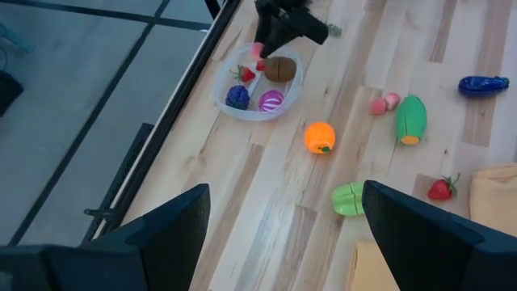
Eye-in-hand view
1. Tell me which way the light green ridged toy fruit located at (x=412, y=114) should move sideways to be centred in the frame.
left
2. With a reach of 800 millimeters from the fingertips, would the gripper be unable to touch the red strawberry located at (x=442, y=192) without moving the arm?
No
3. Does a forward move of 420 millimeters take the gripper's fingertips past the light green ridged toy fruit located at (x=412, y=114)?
Yes
